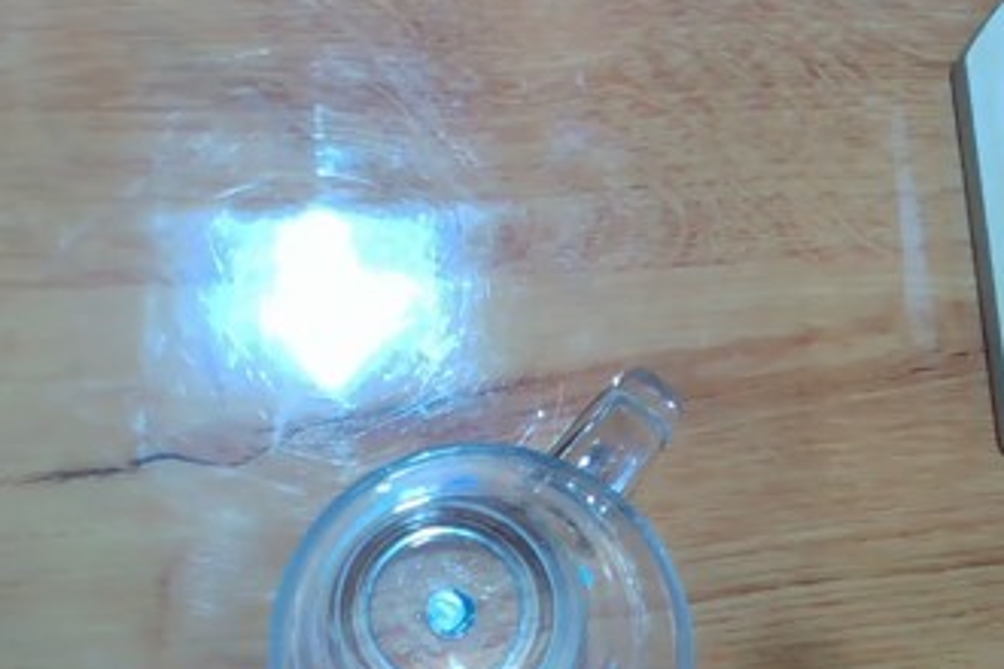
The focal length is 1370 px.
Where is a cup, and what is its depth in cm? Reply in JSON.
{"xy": [485, 655], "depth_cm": 42.2}
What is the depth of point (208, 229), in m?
0.422
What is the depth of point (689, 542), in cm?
42.5
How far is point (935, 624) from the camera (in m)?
0.424
